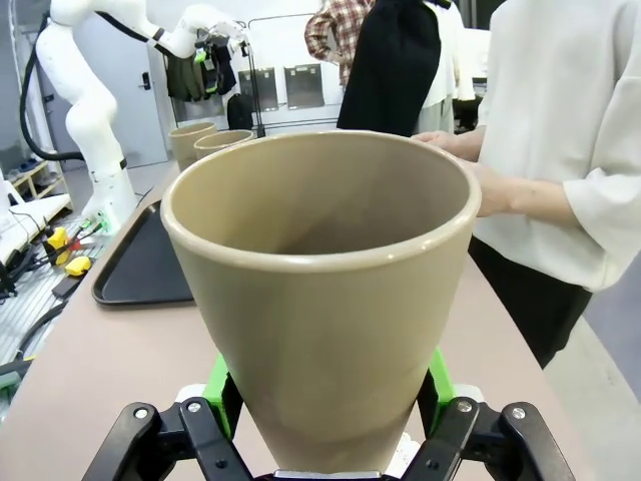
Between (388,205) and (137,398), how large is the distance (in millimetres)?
330

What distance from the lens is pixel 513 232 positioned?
20.08 inches

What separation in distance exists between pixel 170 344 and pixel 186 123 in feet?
14.081

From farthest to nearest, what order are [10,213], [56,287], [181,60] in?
[181,60]
[10,213]
[56,287]

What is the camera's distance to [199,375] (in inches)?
13.43

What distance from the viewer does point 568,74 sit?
38.0cm

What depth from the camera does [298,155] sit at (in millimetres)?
118

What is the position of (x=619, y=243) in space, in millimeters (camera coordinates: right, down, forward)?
(404, -13, 376)

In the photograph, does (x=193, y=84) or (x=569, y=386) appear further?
(x=193, y=84)

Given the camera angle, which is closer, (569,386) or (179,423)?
(179,423)

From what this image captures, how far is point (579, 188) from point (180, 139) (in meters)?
0.609

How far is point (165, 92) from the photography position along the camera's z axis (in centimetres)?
367.7

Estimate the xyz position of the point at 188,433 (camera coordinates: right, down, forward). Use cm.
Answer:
(-3.7, 5.0, 8.7)

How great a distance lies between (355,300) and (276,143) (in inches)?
2.79

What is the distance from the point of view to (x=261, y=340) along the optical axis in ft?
0.237

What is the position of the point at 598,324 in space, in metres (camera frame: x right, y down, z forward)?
(1.365, 0.356, 1.403)

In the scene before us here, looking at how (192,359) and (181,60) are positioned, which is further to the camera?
(181,60)

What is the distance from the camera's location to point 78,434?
0.886ft

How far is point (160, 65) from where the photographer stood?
11.417ft

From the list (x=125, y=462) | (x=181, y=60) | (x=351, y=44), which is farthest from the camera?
(x=181, y=60)

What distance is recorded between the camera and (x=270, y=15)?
3484 millimetres

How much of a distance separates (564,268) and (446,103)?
5.347ft

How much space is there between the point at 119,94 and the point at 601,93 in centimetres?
436.8
